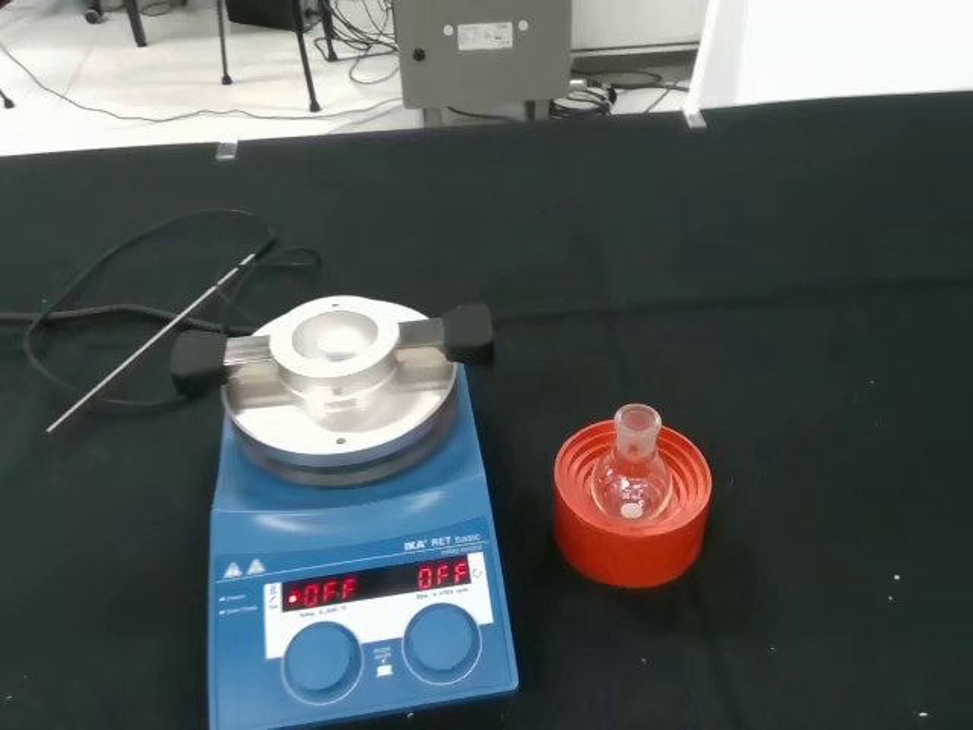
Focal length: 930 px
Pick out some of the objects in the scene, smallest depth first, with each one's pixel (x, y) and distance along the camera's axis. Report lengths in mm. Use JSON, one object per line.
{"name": "blue hotplate stirrer", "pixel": [354, 561], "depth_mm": 511}
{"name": "red round flask holder", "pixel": [604, 549], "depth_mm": 540}
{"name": "gray metal box", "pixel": [458, 53], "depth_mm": 2213}

